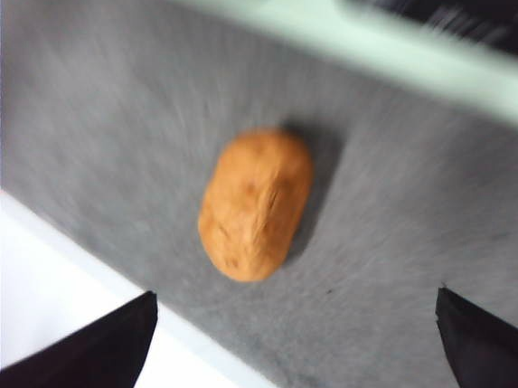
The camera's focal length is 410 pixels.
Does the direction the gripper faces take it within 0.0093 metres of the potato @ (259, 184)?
No.
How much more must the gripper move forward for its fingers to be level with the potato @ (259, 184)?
The potato @ (259, 184): 4.2 inches.
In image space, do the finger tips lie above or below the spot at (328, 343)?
The finger tips appear above the spot at (328, 343) in the picture.
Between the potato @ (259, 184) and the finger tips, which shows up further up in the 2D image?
The potato @ (259, 184) is further up in the 2D image.
